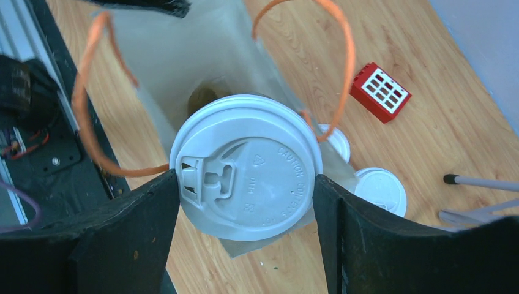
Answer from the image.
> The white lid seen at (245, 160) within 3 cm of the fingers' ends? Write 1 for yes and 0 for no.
1
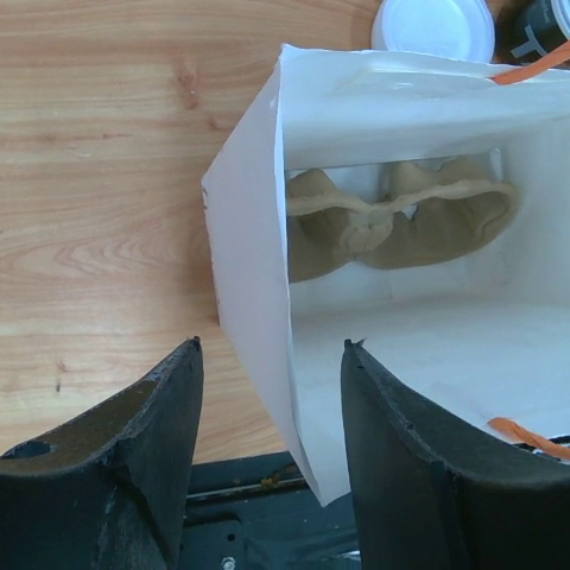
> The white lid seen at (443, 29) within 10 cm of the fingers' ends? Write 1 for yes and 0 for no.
0
